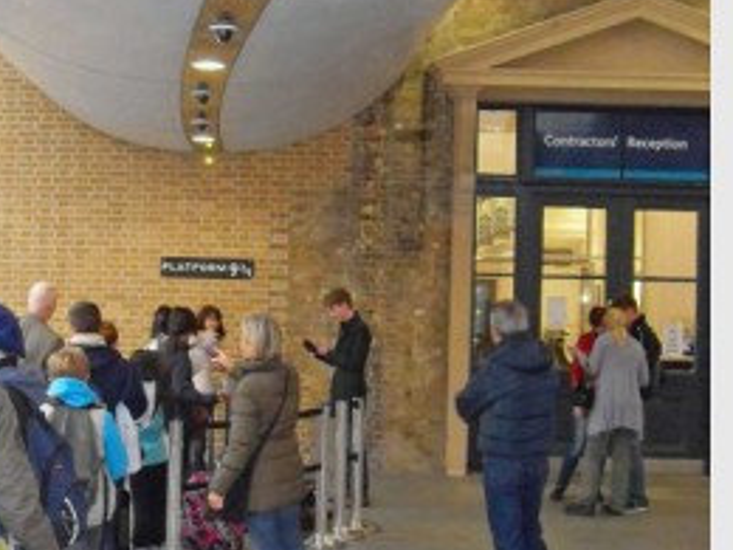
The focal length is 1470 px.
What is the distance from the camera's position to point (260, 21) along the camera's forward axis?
799 centimetres

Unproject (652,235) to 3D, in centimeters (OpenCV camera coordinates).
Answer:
(293, -40, 1551)

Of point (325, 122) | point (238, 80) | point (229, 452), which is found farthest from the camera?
point (325, 122)

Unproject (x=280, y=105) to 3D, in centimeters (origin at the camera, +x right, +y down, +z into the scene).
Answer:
(-67, -131, 1141)

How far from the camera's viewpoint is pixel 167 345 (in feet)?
29.5

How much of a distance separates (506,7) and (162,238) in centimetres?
419

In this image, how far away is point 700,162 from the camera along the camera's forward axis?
15602mm

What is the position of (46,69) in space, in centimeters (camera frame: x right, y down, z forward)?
(-238, -154, 1084)

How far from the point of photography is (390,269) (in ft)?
48.7

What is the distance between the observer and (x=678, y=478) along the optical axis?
14.7m

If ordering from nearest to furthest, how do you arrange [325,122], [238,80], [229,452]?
[229,452], [238,80], [325,122]

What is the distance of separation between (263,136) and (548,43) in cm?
314

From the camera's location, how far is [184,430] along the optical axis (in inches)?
374

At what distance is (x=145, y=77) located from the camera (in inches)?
395

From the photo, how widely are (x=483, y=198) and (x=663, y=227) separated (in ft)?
6.17

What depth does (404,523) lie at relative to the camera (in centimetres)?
1151

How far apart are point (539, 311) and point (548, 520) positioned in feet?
13.0

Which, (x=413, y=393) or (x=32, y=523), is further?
(x=413, y=393)

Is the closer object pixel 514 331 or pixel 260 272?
pixel 514 331

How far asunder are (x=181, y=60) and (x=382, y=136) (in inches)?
229

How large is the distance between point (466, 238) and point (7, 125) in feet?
15.6

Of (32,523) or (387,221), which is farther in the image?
(387,221)

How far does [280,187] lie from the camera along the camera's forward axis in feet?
48.1
